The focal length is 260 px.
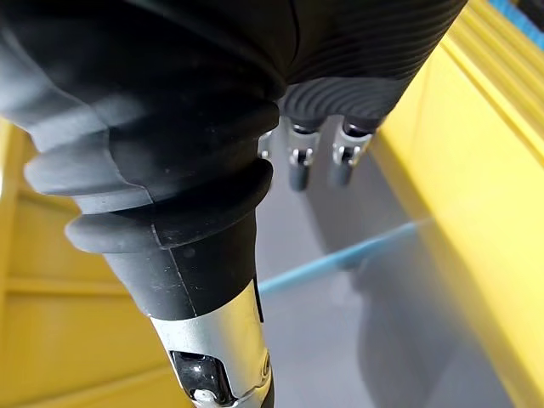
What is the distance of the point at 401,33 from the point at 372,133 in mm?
79

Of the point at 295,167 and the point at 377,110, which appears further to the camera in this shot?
the point at 295,167

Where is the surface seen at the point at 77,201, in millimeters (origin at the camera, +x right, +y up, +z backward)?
(-46, 3, -64)

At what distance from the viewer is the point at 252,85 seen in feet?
0.207

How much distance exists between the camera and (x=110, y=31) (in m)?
0.041

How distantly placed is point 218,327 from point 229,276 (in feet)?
0.064

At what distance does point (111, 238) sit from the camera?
6.2 cm

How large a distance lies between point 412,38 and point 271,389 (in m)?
0.141

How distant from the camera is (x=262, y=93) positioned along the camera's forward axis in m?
0.066

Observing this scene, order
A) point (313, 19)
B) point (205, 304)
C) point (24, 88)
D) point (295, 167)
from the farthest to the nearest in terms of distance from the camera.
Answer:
1. point (295, 167)
2. point (205, 304)
3. point (313, 19)
4. point (24, 88)

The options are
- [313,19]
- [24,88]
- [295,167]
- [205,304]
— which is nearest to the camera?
[24,88]

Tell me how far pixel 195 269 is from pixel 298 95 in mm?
73

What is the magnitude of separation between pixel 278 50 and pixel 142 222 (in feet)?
0.174

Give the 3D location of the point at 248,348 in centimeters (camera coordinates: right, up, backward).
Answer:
(-0.6, -5.3, -10.1)

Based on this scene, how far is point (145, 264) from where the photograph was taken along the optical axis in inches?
2.80

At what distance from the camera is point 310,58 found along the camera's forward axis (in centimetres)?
7.3

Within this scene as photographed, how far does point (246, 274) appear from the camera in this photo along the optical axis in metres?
0.095

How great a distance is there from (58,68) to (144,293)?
0.196 ft

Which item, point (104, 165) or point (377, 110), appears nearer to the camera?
point (104, 165)

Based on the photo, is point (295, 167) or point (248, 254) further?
point (295, 167)

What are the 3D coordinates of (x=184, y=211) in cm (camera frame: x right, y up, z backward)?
(-2.0, 0.1, -6.4)

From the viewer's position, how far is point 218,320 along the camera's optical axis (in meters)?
0.089

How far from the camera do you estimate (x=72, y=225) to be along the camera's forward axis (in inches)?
2.54
